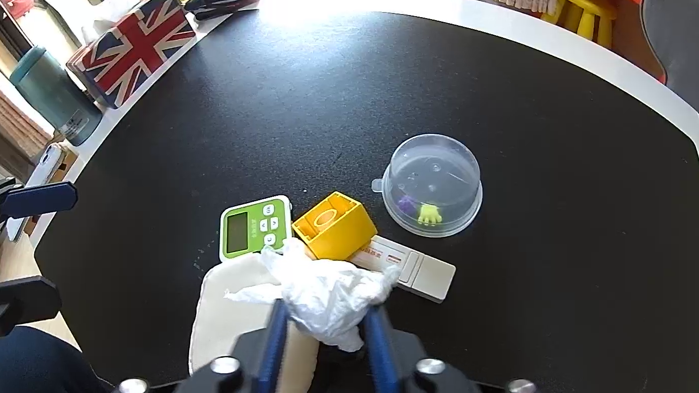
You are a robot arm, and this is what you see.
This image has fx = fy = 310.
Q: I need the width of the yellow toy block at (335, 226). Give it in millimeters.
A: approximately 34 mm
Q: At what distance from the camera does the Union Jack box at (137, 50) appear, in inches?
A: approximately 11.9 in
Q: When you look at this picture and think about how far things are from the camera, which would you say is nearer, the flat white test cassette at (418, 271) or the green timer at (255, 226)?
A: the flat white test cassette
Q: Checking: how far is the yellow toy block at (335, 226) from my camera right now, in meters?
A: approximately 0.142 m
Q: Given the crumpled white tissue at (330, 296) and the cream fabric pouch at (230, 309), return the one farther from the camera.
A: the cream fabric pouch
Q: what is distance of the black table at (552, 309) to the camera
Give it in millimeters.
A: approximately 131 mm
